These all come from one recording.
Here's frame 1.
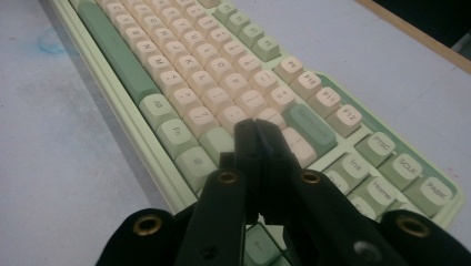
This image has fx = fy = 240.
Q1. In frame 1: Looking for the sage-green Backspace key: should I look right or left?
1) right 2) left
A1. 1)

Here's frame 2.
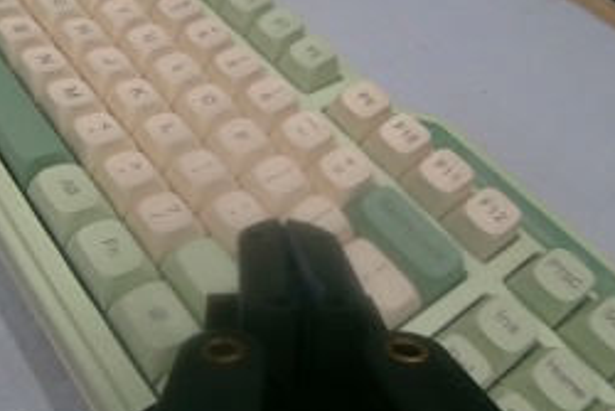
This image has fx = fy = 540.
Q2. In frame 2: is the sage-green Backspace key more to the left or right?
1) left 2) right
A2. 2)

